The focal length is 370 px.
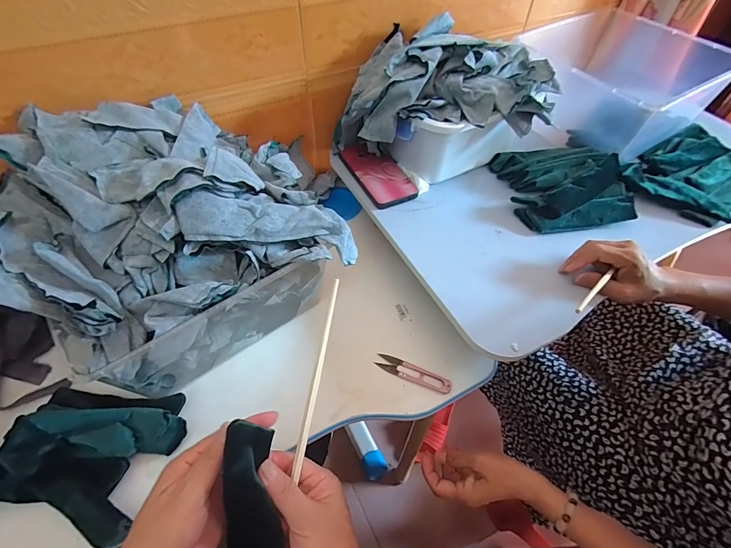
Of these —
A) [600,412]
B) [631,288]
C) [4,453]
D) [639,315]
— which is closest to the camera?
[4,453]

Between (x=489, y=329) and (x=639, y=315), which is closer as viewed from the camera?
(x=489, y=329)

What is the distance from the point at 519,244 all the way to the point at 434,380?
0.799 ft

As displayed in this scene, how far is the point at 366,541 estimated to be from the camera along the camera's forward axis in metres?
0.89

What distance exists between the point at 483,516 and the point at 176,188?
3.518ft

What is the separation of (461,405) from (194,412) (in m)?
0.77

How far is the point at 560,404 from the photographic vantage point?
0.62 m

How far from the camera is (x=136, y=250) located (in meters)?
0.40

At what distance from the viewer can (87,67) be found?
0.45 metres

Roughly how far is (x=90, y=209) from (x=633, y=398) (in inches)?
30.73

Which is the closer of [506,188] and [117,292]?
[117,292]

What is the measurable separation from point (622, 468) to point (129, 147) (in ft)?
2.55

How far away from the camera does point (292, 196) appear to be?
43.9 centimetres

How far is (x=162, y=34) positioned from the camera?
1.500 ft

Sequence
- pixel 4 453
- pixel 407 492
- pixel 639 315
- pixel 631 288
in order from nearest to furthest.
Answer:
pixel 4 453 → pixel 631 288 → pixel 639 315 → pixel 407 492

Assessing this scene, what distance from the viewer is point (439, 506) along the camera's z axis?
939 mm

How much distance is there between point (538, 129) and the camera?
2.437ft

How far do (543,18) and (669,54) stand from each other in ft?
1.16

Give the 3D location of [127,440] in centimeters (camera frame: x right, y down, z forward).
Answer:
(-26.4, 18.5, 40.9)

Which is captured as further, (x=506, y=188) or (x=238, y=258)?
(x=506, y=188)

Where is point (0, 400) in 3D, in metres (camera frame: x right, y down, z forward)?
(-0.448, 0.155, 0.452)

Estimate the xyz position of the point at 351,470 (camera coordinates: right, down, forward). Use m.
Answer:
(-0.037, 0.520, 0.975)

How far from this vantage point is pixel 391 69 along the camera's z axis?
533 mm
